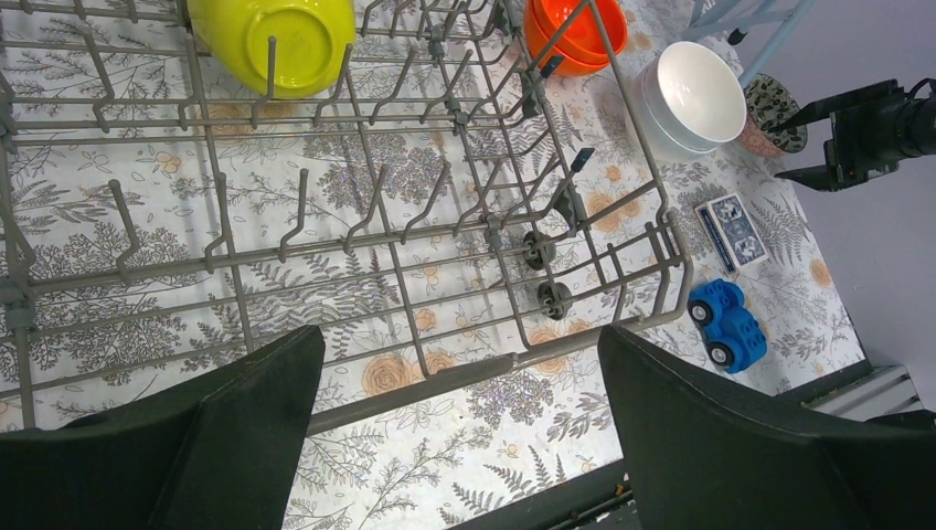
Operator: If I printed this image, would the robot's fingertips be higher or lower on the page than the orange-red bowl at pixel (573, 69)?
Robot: Lower
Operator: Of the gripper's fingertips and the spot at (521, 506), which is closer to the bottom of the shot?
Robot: The spot at (521, 506)
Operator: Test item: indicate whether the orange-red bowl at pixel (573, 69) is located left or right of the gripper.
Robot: Right
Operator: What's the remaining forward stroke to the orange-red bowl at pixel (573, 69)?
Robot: About 39.7 cm
